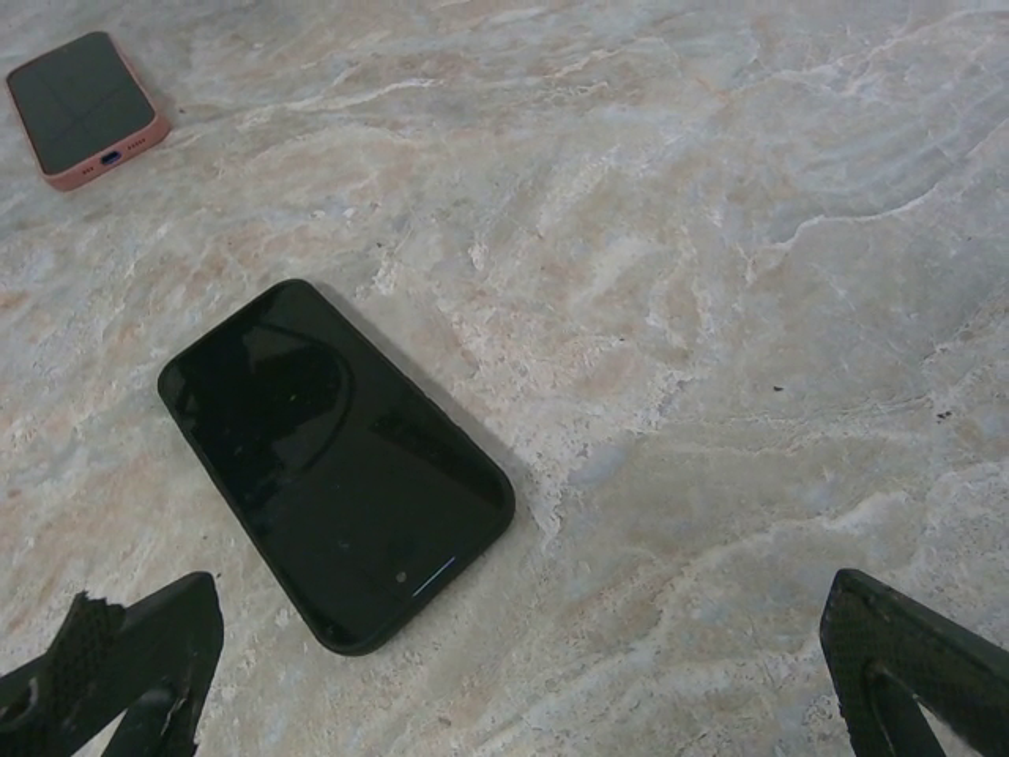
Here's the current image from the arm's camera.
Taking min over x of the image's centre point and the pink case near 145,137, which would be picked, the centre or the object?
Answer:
the object
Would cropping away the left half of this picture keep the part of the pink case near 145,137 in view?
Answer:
no
